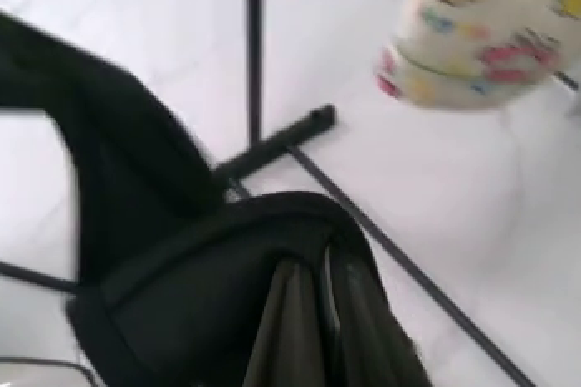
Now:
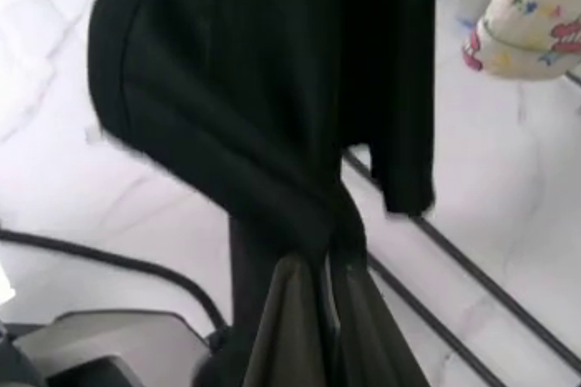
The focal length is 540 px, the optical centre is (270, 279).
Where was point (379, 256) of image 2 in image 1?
hidden
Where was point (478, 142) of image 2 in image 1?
[454, 148]
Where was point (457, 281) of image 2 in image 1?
[420, 308]
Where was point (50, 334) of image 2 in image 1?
out of view
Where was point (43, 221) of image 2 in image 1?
out of view
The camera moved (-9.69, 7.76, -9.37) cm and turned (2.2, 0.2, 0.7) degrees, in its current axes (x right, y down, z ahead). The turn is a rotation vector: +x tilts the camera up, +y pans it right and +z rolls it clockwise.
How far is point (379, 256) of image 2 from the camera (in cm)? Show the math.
In image 1: hidden, so can't triangulate
Depth: about 102.7 cm
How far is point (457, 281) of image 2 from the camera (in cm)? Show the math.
In image 1: (420, 308)
Lens distortion: small
Without the rotation = (420, 308) rotated by (-2.2, -0.2, -0.7) degrees = (419, 327)
Parallax in y = 327 - 281 = 46 px
Pixels from centre = 327 - 279 = 48 px
Depth = (focal length * move down - pixels from centre * move ahead) / parallax = (540 * 7.76 - 48 * (-9.37)) / 46 = (4190.4 - (-449.76)) / 46 = 4640.16 / 46 = 100.9 cm
